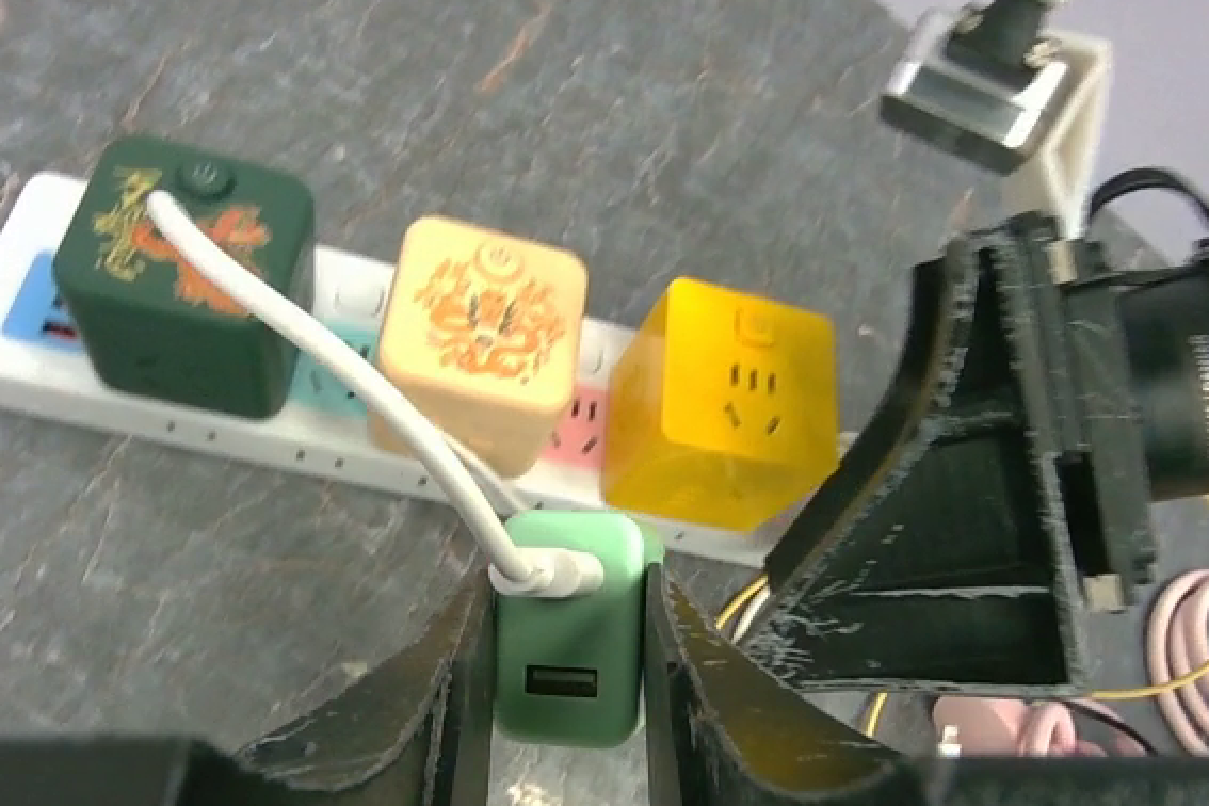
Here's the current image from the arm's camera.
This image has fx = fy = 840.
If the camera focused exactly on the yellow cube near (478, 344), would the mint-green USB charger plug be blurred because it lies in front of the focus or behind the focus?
in front of the focus
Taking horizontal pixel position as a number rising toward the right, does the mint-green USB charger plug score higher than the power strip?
yes
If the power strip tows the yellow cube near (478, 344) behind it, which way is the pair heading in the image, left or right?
left
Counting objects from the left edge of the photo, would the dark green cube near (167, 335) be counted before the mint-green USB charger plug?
yes
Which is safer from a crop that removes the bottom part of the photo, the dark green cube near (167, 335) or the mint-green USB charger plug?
the dark green cube
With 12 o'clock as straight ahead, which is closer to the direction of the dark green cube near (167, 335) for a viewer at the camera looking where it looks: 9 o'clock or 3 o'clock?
9 o'clock
